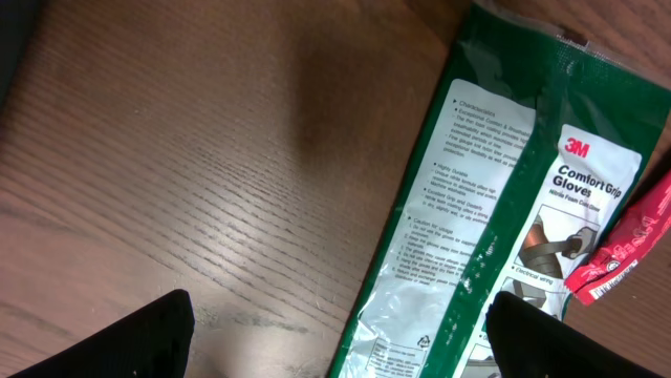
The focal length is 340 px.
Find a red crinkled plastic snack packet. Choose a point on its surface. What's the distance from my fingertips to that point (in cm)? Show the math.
Where the fingertips would meet: at (334, 310), depth ≈ 9.5 cm
Red crinkled plastic snack packet: at (640, 230), depth ≈ 20.2 cm
Ahead = object depth − fingertip depth = 20.2 − 9.5 = 10.7 cm
Right of the fingertips ≈ 18.2 cm
Down from the fingertips ≈ -0.9 cm
Distance = √(ahead² + right² + down²) = √(10.7² + 18.2² + (-0.9)²) = 21.1 cm
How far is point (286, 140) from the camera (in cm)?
19.2
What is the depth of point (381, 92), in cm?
18.9
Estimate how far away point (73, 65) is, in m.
0.18
